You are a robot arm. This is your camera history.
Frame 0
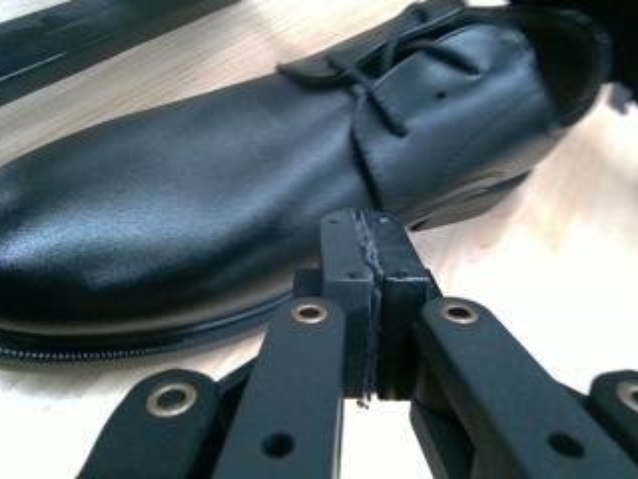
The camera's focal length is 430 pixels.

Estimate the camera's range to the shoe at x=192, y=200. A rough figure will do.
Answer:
140 millimetres or so.
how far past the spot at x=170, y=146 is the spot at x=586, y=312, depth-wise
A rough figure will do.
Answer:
Roughly 104 millimetres.
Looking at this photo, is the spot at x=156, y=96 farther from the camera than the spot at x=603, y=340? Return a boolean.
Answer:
false
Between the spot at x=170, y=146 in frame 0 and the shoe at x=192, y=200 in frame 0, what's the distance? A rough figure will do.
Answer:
Roughly 24 millimetres.
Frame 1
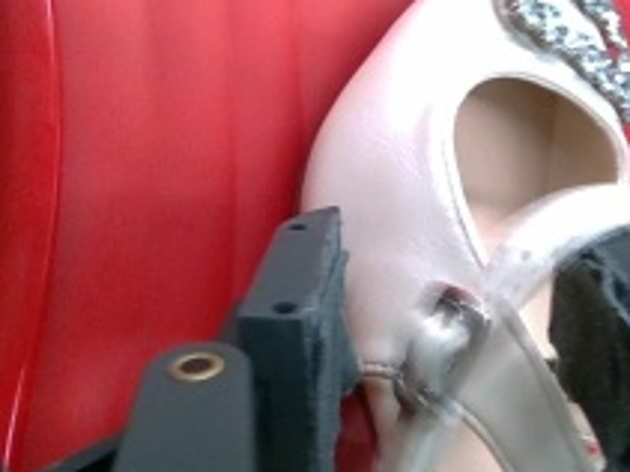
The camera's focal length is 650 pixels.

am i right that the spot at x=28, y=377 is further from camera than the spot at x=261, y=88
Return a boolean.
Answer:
false
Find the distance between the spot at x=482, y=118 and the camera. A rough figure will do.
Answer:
I'd estimate 167 millimetres.
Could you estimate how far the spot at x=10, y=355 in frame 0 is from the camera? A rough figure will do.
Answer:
The spot at x=10, y=355 in frame 0 sits about 126 millimetres away.
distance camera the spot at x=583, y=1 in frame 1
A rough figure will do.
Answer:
Somewhere near 165 millimetres.
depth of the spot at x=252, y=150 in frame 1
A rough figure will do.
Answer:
About 149 millimetres from the camera.
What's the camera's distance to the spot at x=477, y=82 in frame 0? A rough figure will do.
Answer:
Roughly 176 millimetres.
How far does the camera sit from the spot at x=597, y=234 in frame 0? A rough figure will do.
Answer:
It's about 295 millimetres away.
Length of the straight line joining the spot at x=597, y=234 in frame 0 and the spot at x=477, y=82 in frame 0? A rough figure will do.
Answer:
I'd say 183 millimetres.
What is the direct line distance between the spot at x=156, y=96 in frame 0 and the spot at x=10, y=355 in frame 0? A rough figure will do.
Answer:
roughly 138 millimetres
